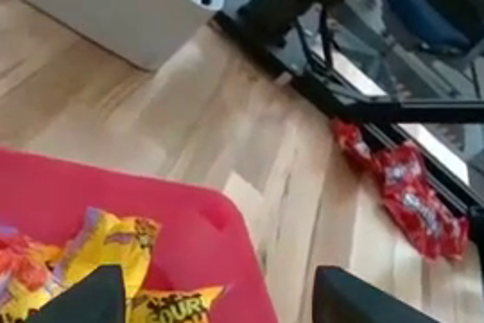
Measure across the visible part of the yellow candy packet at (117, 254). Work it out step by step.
Actual size ≈ 4.5 cm
Endpoints: (68, 245), (149, 261)
Apparent size = sqrt((149 - 68)^2 + (261 - 245)^2) = 83 px
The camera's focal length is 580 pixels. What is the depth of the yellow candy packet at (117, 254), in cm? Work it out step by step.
Distance = focal length * actual size / apparent size = 580 * 4.5 / 83 = 31.4 cm
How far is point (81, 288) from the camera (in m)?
0.092
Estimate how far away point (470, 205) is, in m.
0.698
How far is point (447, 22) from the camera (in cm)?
260.7
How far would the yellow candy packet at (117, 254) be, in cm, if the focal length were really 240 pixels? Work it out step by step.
Distance = focal length * actual size / apparent size = 240 * 4.5 / 83 = 13.0 cm
